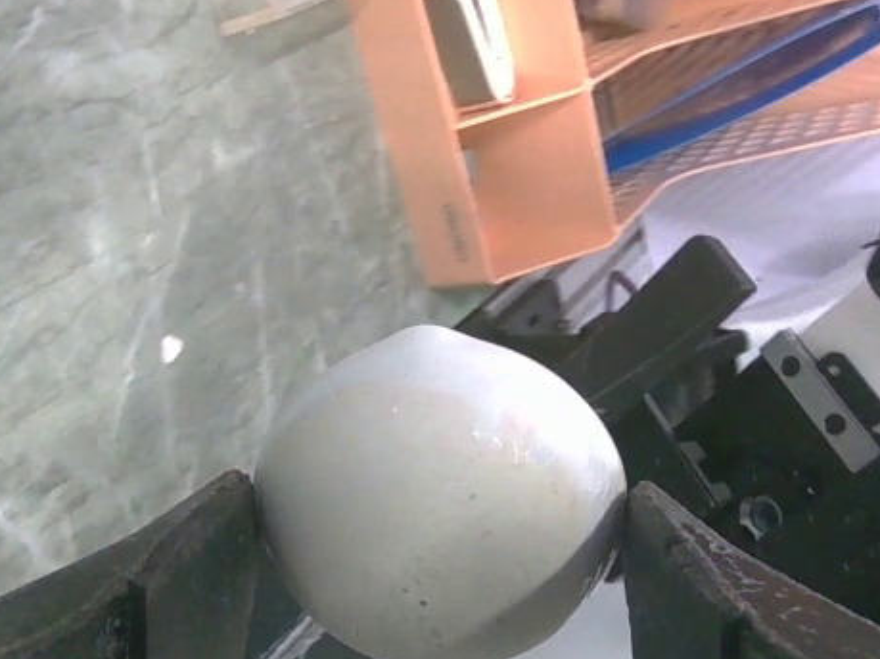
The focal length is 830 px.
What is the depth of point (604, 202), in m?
0.445
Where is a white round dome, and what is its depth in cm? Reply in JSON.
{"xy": [438, 466], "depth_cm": 12.7}
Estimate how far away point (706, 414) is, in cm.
24.3
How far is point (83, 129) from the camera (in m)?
0.283
